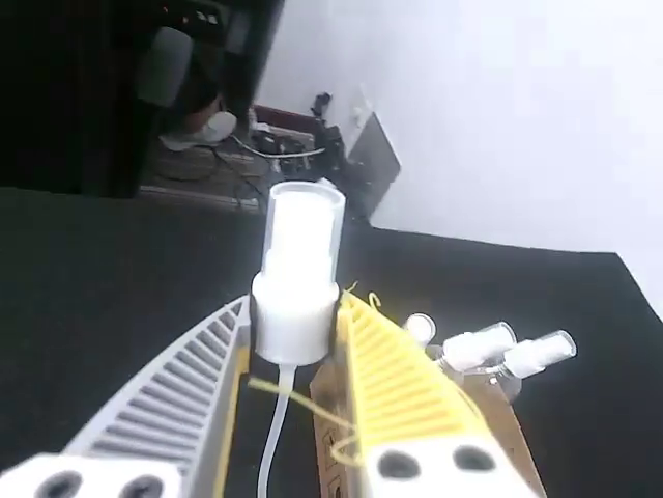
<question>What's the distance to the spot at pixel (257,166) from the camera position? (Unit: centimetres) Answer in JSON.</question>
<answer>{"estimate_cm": 159.1}</answer>
